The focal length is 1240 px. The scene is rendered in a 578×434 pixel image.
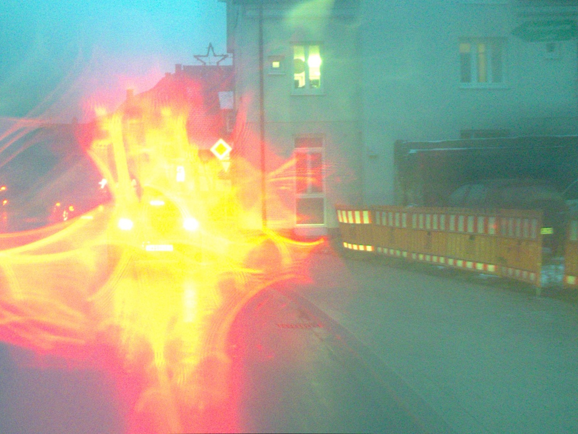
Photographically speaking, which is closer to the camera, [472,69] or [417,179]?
[417,179]

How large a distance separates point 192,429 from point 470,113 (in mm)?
27930

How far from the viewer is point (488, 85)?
35.3 metres

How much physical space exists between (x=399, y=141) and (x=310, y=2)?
15.2ft

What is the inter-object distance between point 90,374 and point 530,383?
3.50 m

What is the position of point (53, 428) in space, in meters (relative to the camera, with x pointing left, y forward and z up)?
(1.48, 7.77, -1.32)

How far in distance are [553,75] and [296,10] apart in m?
7.58

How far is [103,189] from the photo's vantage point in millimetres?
55105

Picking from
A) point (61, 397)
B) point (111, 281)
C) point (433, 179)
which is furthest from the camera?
point (433, 179)

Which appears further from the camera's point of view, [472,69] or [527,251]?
[472,69]

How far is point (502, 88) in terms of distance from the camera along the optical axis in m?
35.2

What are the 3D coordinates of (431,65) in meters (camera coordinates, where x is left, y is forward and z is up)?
(-4.01, 34.78, 4.21)

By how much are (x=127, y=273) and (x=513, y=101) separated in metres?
16.1

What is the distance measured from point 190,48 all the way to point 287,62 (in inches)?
403

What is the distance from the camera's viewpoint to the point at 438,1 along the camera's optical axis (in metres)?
34.8

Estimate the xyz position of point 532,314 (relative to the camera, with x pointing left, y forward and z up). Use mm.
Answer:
(-2765, 14106, -1092)

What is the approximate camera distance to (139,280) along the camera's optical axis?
22.8 metres

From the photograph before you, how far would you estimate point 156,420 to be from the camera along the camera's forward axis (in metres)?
7.92

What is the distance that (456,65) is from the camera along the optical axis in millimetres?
34892

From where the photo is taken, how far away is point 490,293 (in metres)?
17.2

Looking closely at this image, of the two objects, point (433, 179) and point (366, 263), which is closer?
point (366, 263)

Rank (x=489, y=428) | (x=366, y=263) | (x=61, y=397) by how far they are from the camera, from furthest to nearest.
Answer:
(x=366, y=263) → (x=61, y=397) → (x=489, y=428)

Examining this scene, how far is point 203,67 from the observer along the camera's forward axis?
4472cm
